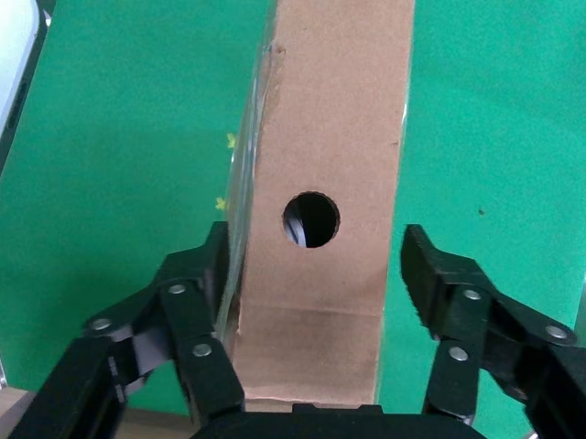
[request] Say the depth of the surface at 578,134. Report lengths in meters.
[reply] 0.451m
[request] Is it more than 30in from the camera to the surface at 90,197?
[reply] no
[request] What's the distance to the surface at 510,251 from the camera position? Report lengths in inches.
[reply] 17.2in
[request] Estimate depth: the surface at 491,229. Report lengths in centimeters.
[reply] 43.5cm
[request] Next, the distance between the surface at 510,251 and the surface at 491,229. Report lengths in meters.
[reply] 0.033m
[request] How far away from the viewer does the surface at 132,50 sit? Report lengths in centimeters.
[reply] 37.5cm
